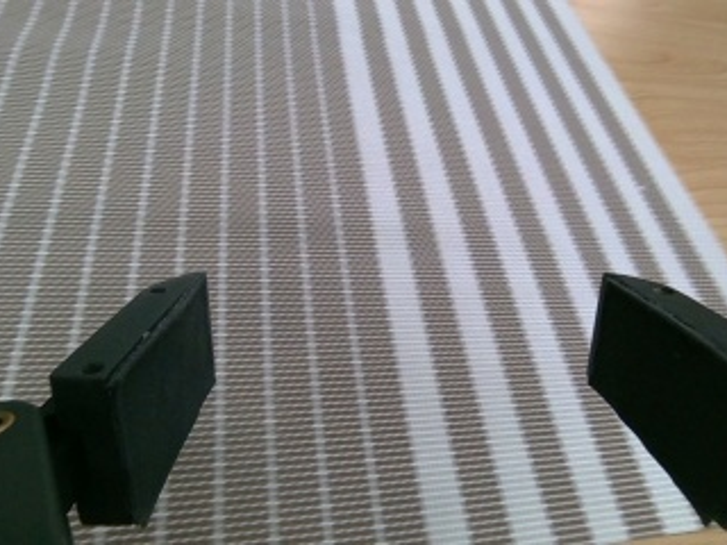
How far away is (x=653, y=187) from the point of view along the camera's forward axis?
8.58 inches

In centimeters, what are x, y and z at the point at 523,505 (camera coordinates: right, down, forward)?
(4.3, 6.2, 13.1)

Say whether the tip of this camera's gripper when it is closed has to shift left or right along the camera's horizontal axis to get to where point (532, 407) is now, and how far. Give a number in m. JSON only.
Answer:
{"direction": "right", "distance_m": 0.042}

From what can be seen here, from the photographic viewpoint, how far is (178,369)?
81mm

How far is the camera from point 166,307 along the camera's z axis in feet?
0.264

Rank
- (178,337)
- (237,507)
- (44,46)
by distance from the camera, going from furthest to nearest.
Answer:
(44,46) → (237,507) → (178,337)

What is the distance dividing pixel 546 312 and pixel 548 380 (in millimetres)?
25

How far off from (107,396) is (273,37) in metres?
0.198

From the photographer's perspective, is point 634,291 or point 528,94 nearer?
point 634,291

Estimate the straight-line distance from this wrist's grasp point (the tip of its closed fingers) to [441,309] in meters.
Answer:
0.048

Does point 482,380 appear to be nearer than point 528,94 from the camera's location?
Yes

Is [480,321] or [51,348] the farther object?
[480,321]

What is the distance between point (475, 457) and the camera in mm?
135

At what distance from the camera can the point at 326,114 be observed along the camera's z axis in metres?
0.198

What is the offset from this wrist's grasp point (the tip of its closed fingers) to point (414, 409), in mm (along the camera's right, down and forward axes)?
(6, 31, 25)

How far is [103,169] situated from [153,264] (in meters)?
0.042

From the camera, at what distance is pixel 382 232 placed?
171mm

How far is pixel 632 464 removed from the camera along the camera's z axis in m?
0.144

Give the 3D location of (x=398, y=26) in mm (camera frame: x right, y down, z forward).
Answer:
(18, -123, 246)

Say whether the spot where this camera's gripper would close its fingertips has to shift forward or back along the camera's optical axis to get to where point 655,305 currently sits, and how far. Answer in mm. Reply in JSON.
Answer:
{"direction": "back", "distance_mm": 31}

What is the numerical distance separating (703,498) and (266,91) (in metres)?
0.188

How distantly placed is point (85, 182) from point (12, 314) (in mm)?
49

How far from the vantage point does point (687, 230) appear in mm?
207

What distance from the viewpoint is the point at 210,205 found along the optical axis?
0.162 m

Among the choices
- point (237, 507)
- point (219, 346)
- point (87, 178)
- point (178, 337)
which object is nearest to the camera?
point (178, 337)

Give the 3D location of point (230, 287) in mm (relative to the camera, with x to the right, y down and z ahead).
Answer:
(-40, 4, 148)

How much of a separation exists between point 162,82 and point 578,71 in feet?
0.675
